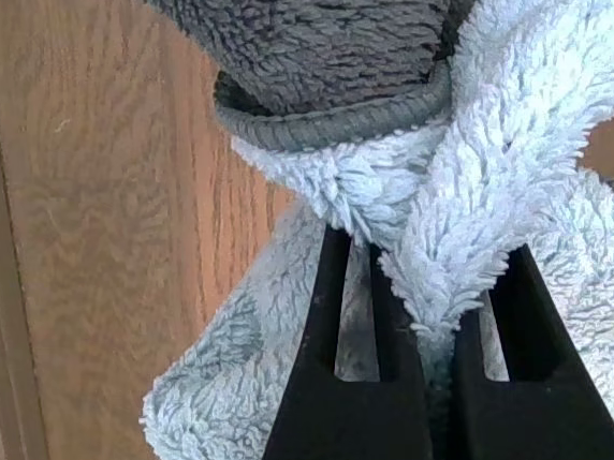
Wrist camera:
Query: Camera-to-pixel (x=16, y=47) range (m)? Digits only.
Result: 0.459
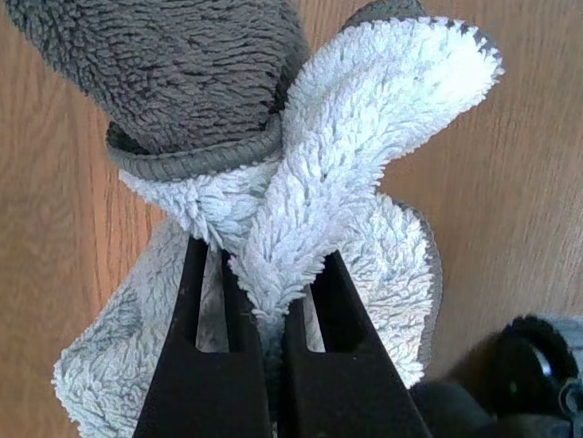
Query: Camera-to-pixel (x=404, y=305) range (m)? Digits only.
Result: 0.154
